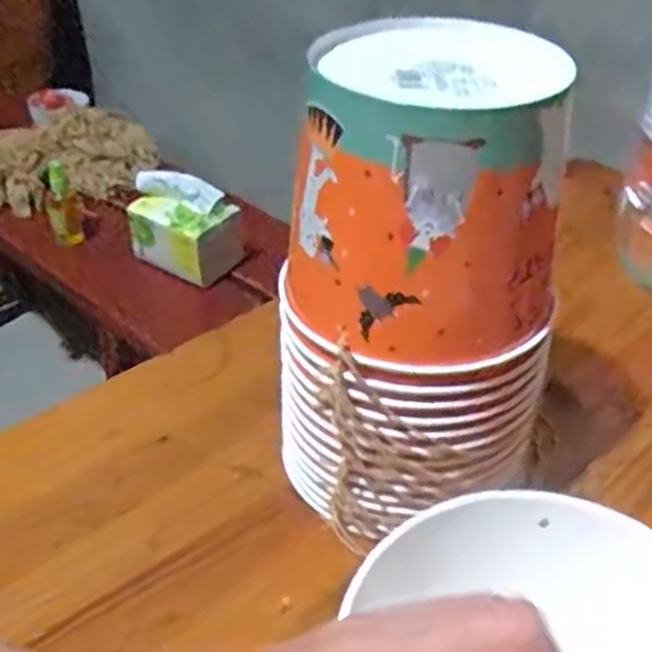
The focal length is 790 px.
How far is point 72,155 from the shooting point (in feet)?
3.98

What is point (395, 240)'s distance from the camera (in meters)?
0.40

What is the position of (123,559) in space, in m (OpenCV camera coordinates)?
(-0.123, 0.142, 0.477)

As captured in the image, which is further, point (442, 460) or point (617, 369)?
point (617, 369)

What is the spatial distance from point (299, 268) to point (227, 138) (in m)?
1.13

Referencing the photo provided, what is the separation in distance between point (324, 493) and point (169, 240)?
63.2 centimetres

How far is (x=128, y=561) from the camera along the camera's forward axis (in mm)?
477

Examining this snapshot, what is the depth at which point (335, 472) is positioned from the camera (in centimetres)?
46.1

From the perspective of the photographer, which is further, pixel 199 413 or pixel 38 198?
pixel 38 198

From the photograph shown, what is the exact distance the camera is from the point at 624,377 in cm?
64.2

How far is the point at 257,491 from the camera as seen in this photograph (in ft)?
1.76

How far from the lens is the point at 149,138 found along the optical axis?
136.7 centimetres

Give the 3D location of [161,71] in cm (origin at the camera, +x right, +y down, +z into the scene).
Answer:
(-25.6, -39.7, 125.8)

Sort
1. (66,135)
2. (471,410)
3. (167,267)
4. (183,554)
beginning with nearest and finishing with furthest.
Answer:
(471,410), (183,554), (167,267), (66,135)

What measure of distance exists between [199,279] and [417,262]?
753 mm

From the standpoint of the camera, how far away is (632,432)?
578 mm

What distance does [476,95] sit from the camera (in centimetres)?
38.3

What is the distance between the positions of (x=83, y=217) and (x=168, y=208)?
23.4 centimetres

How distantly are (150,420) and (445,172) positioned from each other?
0.33m

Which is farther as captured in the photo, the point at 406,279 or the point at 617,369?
the point at 617,369

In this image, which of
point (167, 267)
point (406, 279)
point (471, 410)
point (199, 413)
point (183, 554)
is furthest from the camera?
point (167, 267)

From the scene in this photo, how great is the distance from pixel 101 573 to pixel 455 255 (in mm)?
280

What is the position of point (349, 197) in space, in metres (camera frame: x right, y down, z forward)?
(0.012, -0.062, 0.387)
